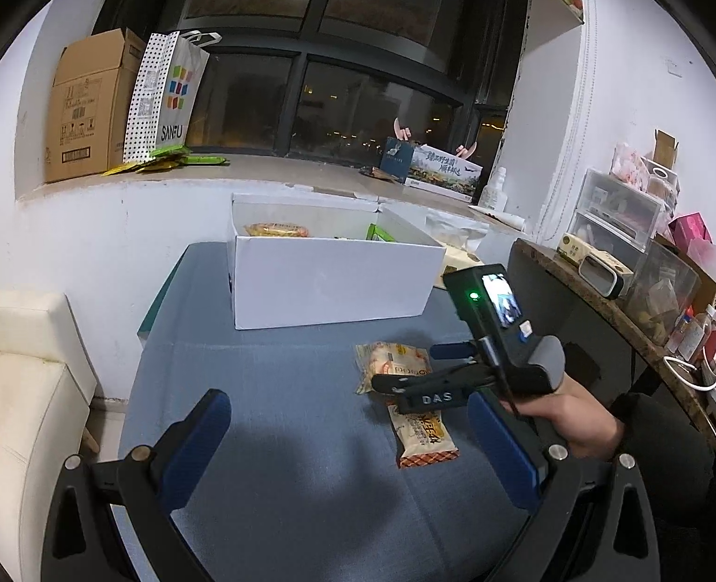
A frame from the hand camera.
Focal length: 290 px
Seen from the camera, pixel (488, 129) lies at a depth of 96.7 centimetres.
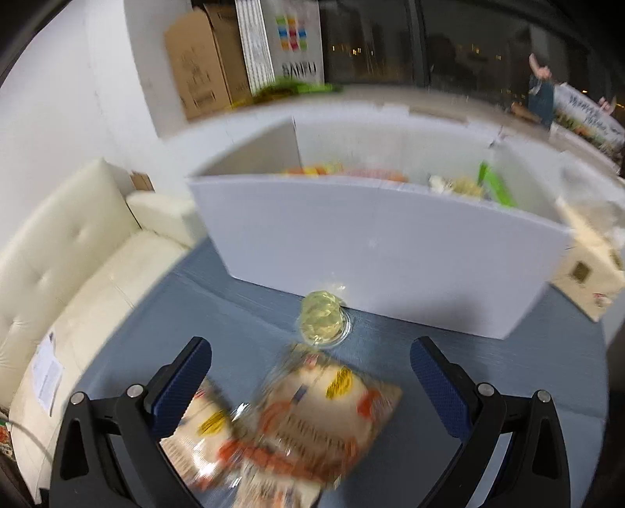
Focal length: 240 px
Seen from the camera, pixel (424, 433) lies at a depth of 12.0 centimetres.
